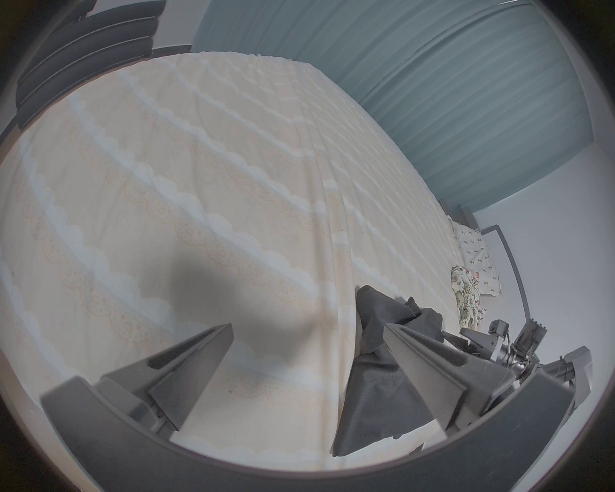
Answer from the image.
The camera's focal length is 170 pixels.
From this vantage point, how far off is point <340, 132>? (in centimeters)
I'd say 36.3 centimeters.
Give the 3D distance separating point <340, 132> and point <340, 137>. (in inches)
About 1.4 inches.
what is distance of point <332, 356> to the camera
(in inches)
I'd estimate 5.3 inches.
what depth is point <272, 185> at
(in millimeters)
Roughly 172 millimeters from the viewpoint.
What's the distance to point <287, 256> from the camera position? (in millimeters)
150 millimeters, roughly.
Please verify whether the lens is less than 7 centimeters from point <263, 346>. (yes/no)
No.
